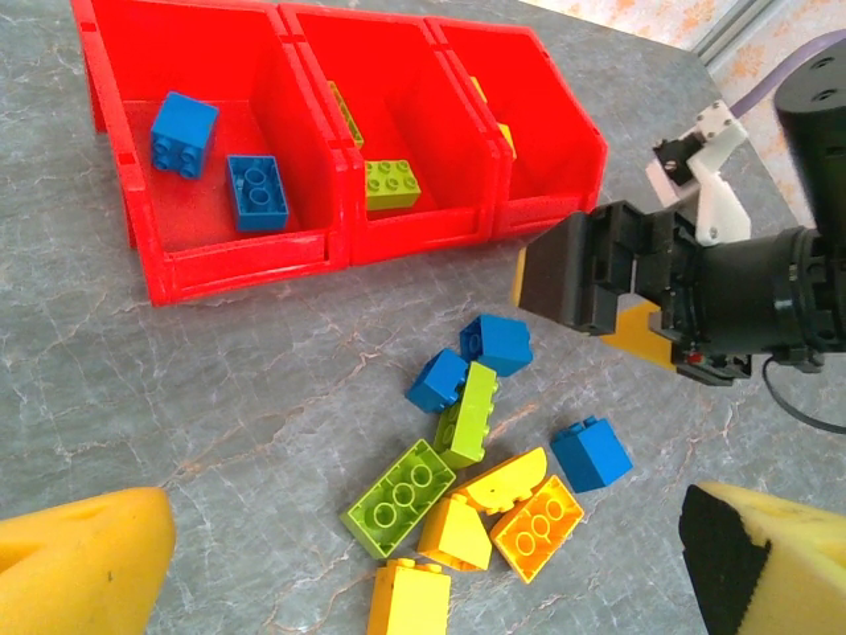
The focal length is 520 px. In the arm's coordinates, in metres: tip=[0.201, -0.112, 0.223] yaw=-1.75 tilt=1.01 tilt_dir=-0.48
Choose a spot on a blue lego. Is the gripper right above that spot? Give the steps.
Blue lego: pixel (183, 126)
Spot straight below the gripper: (248, 567)
Error right in the image ≈ -0.083 m
Error up in the image ≈ 0.249 m
Image right, in the arm's axes = (cos(yaw), sin(yaw)) = (cos(-1.75), sin(-1.75)) = (-0.178, -0.984)
Image up, in the arm's axes = (-sin(yaw), cos(yaw)) = (0.984, -0.178)
Move = error right × image right + error up × image up = -0.083 × (-0.178, -0.984) + 0.249 × (0.984, -0.178) = (0.260, 0.037) m
New position = tip + move = (0.201, -0.112) + (0.260, 0.037) = (0.461, -0.075) m
Distance to move = √(0.260² + 0.037²) = 0.263 m
Lined up (within 0.02 m)? 0.263 ≥ 0.02, so no
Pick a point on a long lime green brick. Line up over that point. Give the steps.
Long lime green brick: pixel (384, 516)
Spot straight below the gripper: (248, 567)
Error right in the image ≈ 0.068 m
Error up in the image ≈ 0.027 m
Image right, in the arm's axes = (cos(yaw), sin(yaw)) = (cos(-1.75), sin(-1.75)) = (-0.178, -0.984)
Image up, in the arm's axes = (-sin(yaw), cos(yaw)) = (0.984, -0.178)
Move = error right × image right + error up × image up = 0.068 × (-0.178, -0.984) + 0.027 × (0.984, -0.178) = (0.014, -0.072) m
New position = tip + move = (0.201, -0.112) + (0.014, -0.072) = (0.215, -0.184) m
Distance to move = √(0.014² + (-0.072)²) = 0.073 m
Lined up to begin with (within 0.02 m)? 0.073 ≥ 0.02, so no
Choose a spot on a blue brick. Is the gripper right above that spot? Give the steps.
Blue brick: pixel (259, 205)
Spot straight below the gripper: (248, 567)
Error right in the image ≈ -0.028 m (measured parallel to the ground, though from here the point appears right of the landing spot)
Error up in the image ≈ 0.208 m
Image right, in the arm's axes = (cos(yaw), sin(yaw)) = (cos(-1.75), sin(-1.75)) = (-0.178, -0.984)
Image up, in the arm's axes = (-sin(yaw), cos(yaw)) = (0.984, -0.178)
Move = error right × image right + error up × image up = -0.028 × (-0.178, -0.984) + 0.208 × (0.984, -0.178) = (0.210, -0.009) m
New position = tip + move = (0.201, -0.112) + (0.210, -0.009) = (0.411, -0.121) m
Distance to move = √(0.210² + (-0.009)²) = 0.210 m
Lined up (within 0.02 m)? 0.210 ≥ 0.02, so no
